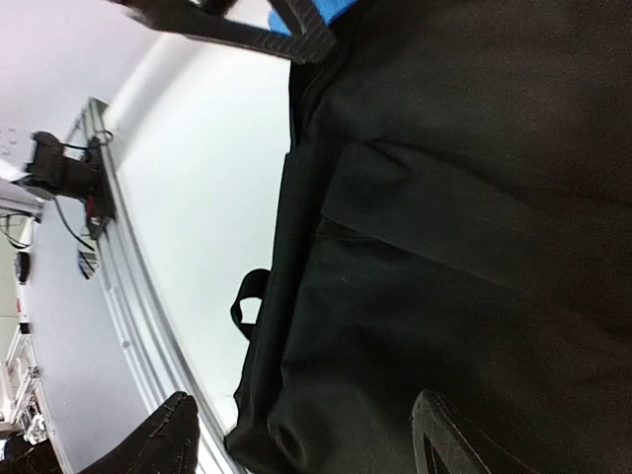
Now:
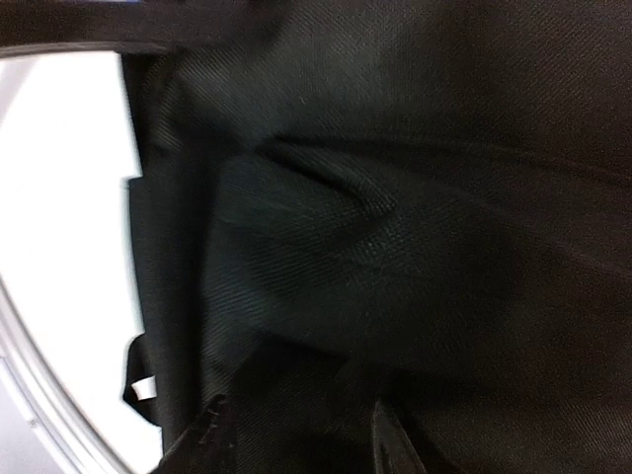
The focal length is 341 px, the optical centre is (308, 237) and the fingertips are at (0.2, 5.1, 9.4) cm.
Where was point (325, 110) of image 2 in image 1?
[401, 127]
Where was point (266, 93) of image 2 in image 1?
[371, 116]
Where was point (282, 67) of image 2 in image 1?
[382, 104]
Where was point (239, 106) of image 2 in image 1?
[355, 120]
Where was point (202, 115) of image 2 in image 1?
[334, 121]
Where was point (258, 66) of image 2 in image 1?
[369, 101]
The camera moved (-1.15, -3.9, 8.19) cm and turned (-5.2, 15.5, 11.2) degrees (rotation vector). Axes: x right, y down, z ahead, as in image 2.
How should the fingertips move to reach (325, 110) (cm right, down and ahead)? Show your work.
Match in image 1: (401, 127)
Lens distortion: too large to triangulate
Depth by eye ≈ 9.9 cm
Right of the camera ≈ 0.5 cm
Down from the camera ≈ -3.9 cm
Offset = (right, down, depth) − fingertips = (0.5, -3.9, 9.9) − (0.2, 5.1, 9.4) = (0.3, -9.0, 0.5) cm
If I closed now, would that point be between the fingertips? no
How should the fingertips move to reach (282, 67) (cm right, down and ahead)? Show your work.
Match in image 1: (382, 104)
Lens distortion: too large to triangulate
Depth by eye ≈ 9.8 cm
Right of the camera ≈ -0.8 cm
Down from the camera ≈ -5.4 cm
Offset = (right, down, depth) − fingertips = (-0.8, -5.4, 9.8) − (0.2, 5.1, 9.4) = (-1.0, -10.5, 0.4) cm
If I closed now, would that point be between the fingertips? no
